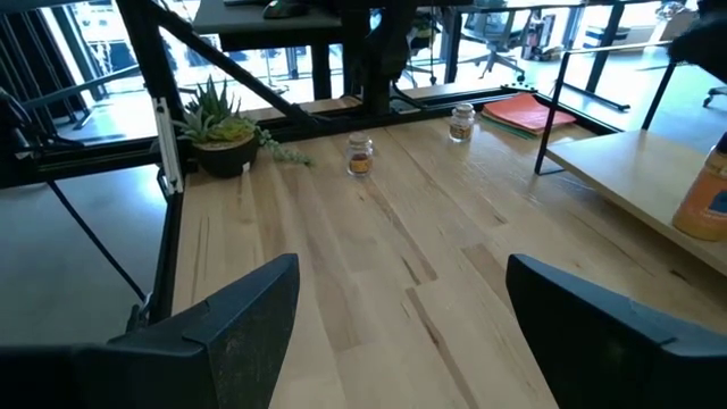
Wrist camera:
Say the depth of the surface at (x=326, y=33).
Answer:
Around 0.926 m.
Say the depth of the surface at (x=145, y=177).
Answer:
Around 1.930 m.
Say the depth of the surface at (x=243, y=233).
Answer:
Around 0.466 m.
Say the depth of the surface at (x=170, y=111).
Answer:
Around 0.570 m.
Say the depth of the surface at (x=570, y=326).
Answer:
Around 0.078 m.
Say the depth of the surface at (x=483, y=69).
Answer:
Around 3.524 m.
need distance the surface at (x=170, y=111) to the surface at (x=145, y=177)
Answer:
Around 1.616 m.
